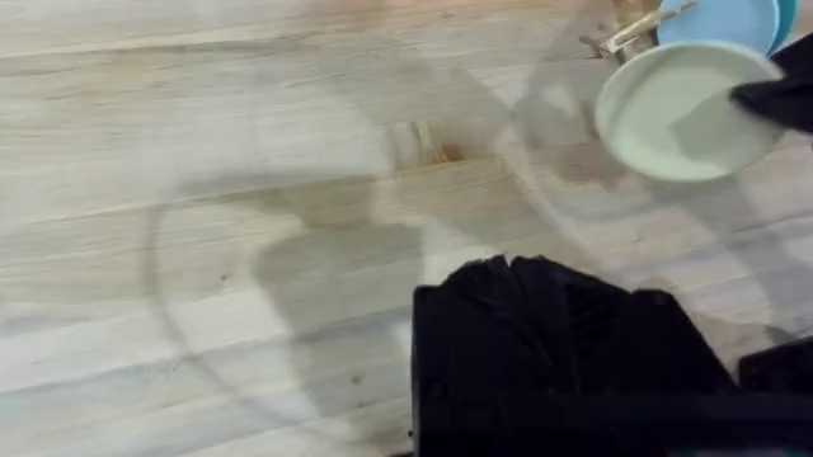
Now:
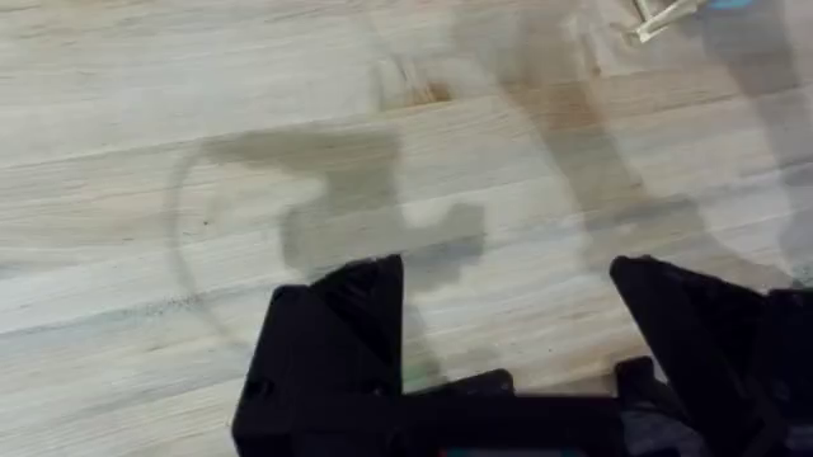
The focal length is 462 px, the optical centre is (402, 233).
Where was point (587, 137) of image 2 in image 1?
[590, 195]
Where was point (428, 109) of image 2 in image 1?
[441, 169]
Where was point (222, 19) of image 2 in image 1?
[249, 83]
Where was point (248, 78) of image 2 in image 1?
[271, 138]
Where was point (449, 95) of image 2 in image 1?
[461, 156]
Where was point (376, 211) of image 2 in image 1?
[390, 266]
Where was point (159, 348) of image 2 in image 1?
[170, 405]
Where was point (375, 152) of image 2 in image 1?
[390, 209]
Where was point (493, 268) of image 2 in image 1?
hidden
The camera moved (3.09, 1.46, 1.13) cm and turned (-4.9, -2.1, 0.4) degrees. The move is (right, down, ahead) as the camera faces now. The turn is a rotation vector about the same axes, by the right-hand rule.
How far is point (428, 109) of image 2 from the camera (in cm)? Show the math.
Match in image 1: (441, 169)
Lens distortion: small
Corrected for the turn = (441, 169) rotated by (4.9, 2.1, -0.4) degrees = (458, 127)
Disparity in x = 458 - 428 = 30 px
Pixels from centre = 458 - 402 = 56 px
Depth = (focal length · move right - pixels from centre · move ahead) / disparity = (462 · 3.09 - 56 · 1.13) / 30 = (1427.58 - 63.28) / 30 = 1364.3 / 30 = 45.5 cm
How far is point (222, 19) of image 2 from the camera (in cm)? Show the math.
Match in image 1: (249, 83)
Lens distortion: small
Corrected for the turn = (249, 83) rotated by (4.9, 2.1, -0.4) degrees = (262, 41)
Disparity in x = 262 - 222 = 40 px
Pixels from centre = 262 - 402 = -140 px
Depth = (focal length · move right - pixels from centre · move ahead) / disparity = (462 · 3.09 - (-140) · 1.13) / 40 = (1427.58 - (-158.2)) / 40 = 1585.78 / 40 = 39.6 cm
